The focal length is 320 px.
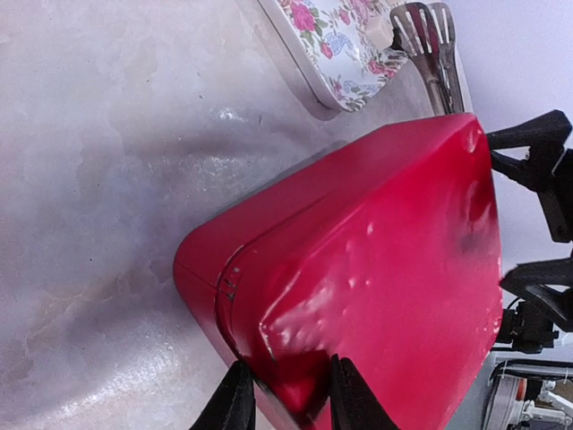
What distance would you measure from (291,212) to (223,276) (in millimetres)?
34

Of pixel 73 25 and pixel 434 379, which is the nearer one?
pixel 73 25

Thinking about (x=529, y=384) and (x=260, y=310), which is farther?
(x=529, y=384)

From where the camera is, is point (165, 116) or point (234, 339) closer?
point (234, 339)

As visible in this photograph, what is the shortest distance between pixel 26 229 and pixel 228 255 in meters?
0.080

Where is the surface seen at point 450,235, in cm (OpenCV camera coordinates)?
(7.9, 0.9, 13.8)

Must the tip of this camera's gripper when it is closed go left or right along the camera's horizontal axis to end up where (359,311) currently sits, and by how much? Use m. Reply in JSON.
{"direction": "right", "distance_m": 0.023}

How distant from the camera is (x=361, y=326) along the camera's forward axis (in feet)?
0.340

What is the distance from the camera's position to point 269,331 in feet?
0.258

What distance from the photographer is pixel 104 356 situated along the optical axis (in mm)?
106

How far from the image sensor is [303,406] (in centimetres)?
8.4

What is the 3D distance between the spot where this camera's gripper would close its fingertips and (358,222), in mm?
53

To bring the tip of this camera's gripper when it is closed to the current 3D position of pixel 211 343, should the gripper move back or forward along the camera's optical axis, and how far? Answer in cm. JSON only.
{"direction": "forward", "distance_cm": 4.1}

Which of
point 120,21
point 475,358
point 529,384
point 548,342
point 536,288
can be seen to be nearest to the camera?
point 120,21

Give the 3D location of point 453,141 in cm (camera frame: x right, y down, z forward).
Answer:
(8.1, -3.6, 13.7)

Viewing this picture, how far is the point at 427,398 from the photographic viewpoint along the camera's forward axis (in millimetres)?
143

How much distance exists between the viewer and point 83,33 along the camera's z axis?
0.103m

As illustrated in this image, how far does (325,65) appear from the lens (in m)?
0.206

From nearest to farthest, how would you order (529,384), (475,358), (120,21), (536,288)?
(120,21), (536,288), (475,358), (529,384)

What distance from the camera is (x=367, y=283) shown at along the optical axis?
0.342 ft

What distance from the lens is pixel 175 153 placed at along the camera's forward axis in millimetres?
135

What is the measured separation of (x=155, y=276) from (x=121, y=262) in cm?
1.6

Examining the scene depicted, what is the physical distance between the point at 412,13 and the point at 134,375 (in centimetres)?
34.2

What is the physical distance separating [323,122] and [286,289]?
14.9cm

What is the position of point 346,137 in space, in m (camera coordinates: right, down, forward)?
(0.042, -0.056, 0.220)

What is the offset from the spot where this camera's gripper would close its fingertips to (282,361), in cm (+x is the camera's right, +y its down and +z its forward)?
(-0.3, -1.1, -1.4)
